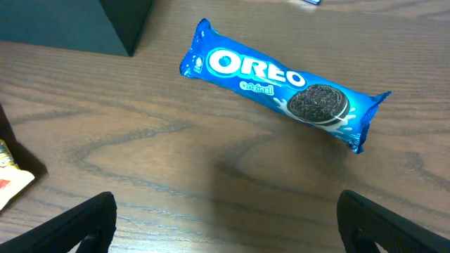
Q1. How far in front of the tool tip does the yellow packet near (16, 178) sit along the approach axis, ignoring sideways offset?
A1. 7.8cm

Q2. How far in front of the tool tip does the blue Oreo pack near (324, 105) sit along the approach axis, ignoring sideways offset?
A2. 10.4cm

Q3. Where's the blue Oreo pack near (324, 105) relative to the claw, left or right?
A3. right

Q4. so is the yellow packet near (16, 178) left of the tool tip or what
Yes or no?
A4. yes

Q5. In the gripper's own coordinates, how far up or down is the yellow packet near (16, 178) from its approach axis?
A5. 4.6cm down

